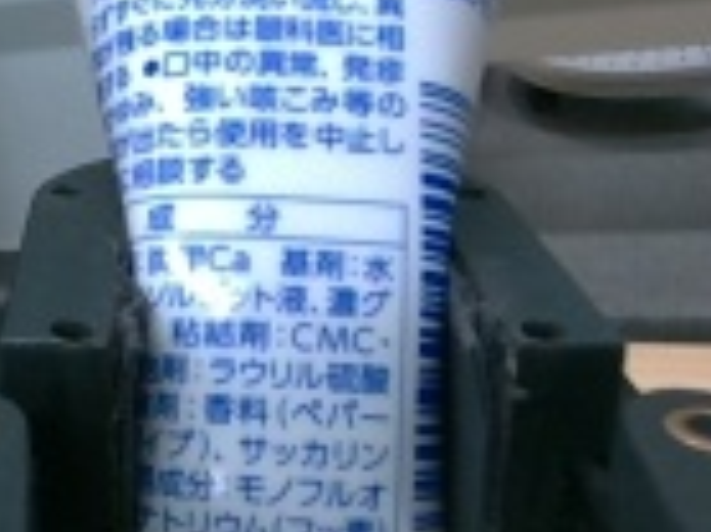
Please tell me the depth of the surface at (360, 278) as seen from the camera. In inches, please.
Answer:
Roughly 3.3 in.
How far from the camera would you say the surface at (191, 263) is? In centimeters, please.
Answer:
Roughly 8.3 cm.
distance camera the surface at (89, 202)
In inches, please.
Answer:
Roughly 3.7 in.
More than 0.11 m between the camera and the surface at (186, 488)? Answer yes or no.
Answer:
No.
